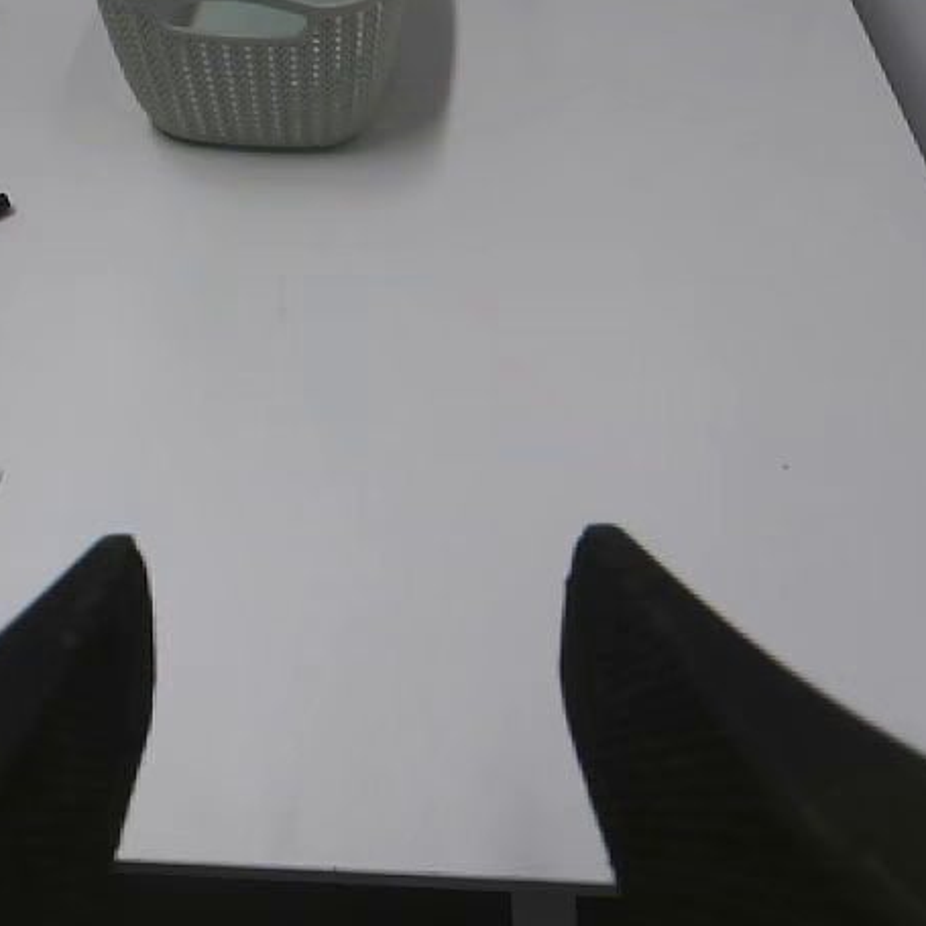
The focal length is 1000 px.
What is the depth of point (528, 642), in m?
0.363
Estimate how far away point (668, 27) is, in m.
0.600
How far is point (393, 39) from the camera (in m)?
0.500
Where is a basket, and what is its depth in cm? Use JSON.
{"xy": [243, 45], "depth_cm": 46.6}
